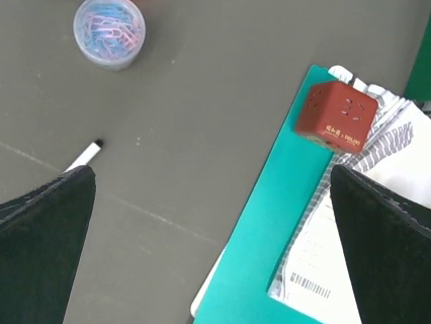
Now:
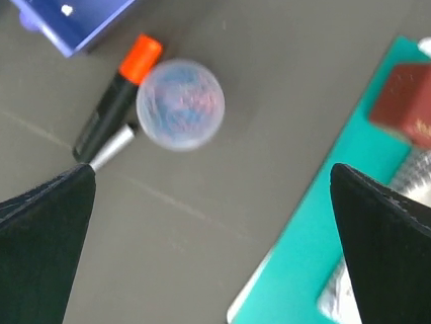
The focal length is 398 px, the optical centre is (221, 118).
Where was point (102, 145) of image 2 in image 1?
[73, 161]
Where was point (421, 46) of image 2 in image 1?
[330, 71]
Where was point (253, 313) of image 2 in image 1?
[213, 304]
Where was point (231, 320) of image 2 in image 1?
[194, 312]
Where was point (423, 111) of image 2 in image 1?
[331, 118]
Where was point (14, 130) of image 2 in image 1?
[1, 154]
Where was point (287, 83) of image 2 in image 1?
[227, 105]
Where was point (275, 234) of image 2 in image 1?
[227, 232]
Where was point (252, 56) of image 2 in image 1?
[197, 85]
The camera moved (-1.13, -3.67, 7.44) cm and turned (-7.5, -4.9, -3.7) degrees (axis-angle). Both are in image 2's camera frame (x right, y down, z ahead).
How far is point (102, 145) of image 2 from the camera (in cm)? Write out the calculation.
Match in image 1: (73, 161)
Lens distortion: small
Corrected for the turn = (73, 161) rotated by (7.5, 4.9, 3.7) degrees = (110, 100)
Disparity in y = 100 - 145 = -45 px
Pixels from centre = 100 - 118 = -18 px
Depth = (focal length · move down - pixels from centre · move ahead) / disparity = (398 · (-3.67) - (-18) · 7.44) / (-45) = (-1460.66 - (-133.92)) / (-45) = -1326.74 / (-45) = 29.5 cm
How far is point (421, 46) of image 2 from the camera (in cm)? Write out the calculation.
Match in image 1: (330, 71)
Lens distortion: small
Corrected for the turn = (330, 71) rotated by (7.5, 4.9, 3.7) degrees = (375, 24)
Disparity in x = 375 - 421 = -46 px
Pixels from centre = 375 - 221 = 154 px
Depth = (focal length · move right - pixels from centre · move ahead) / disparity = (398 · (-1.13) - 154 · 7.44) / (-46) = (-449.74 - 1145.76) / (-46) = -1595.5 / (-46) = 34.7 cm
